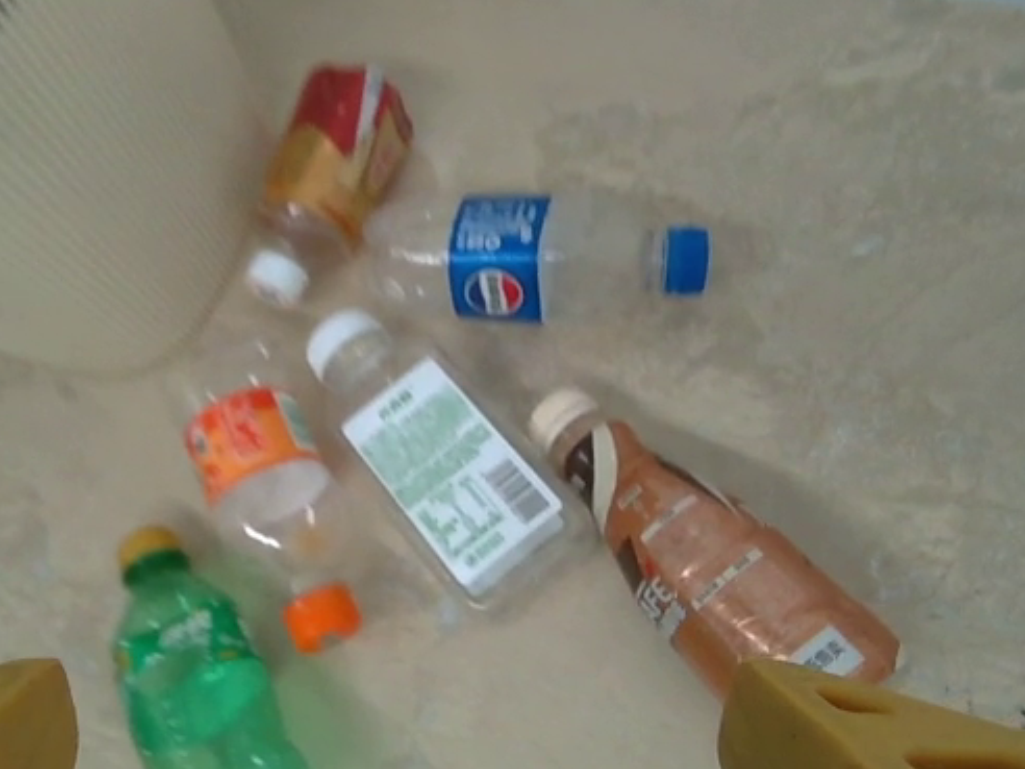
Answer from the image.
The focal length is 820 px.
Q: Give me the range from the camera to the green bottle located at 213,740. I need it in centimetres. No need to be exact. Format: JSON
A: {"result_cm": 32}
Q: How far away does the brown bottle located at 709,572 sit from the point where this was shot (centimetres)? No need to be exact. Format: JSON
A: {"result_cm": 29}
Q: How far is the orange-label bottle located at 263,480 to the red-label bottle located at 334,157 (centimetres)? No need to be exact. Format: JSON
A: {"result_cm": 17}
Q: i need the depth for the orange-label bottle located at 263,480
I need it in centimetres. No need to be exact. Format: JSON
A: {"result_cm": 36}
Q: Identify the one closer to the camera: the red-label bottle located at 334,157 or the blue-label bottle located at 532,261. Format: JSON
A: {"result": "blue-label bottle"}
